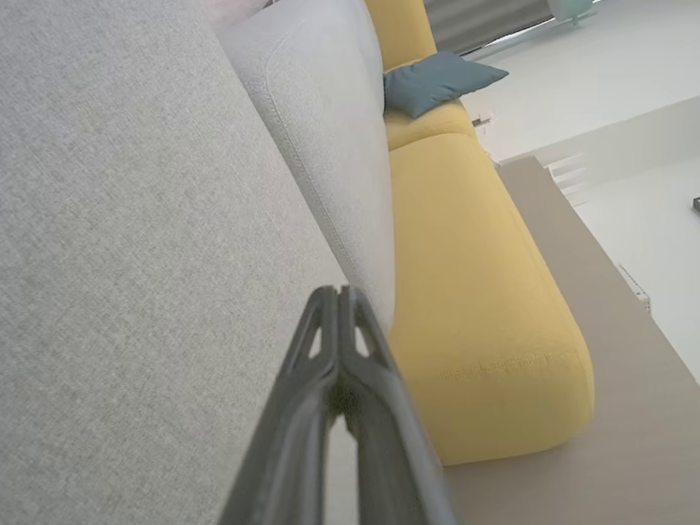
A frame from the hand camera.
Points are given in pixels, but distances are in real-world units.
- range point 37,494 to point 497,409: 82.5 centimetres
- range point 483,125 to point 169,341: 243.0 centimetres
- range point 51,146 to point 679,295: 173.2 centimetres
- point 37,494 depth value: 13.7 centimetres
- depth margin point 679,295 over point 497,409: 59.2 centimetres
- point 653,86 observed depth: 199.2 centimetres
- camera-to-point 51,146 distance: 17.3 centimetres
- depth at point 169,341: 20.5 centimetres
